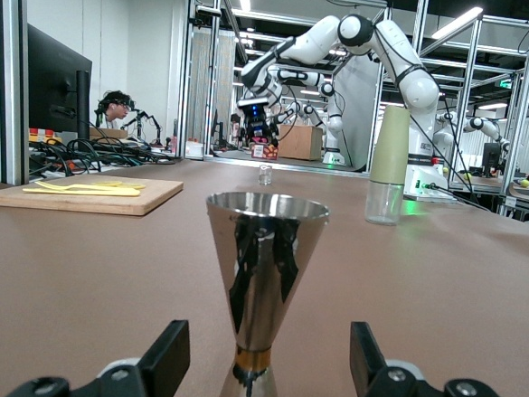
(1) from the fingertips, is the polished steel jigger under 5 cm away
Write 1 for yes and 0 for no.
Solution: 0
